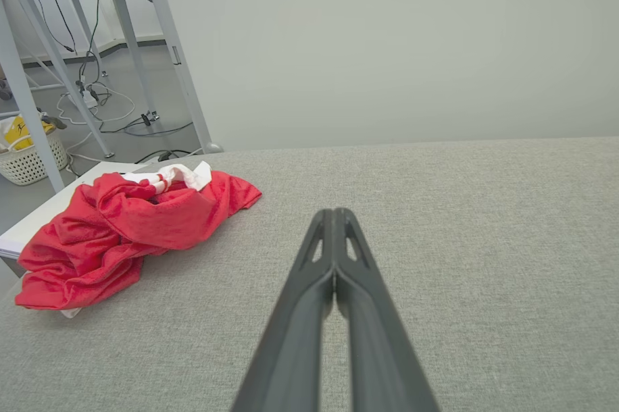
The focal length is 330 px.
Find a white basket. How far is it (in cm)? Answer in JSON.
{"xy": [19, 166], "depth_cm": 112.1}
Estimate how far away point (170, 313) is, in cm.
26.3
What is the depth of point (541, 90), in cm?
60.3
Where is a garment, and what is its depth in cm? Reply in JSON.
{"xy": [130, 219], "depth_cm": 24.4}
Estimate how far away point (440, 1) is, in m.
0.53
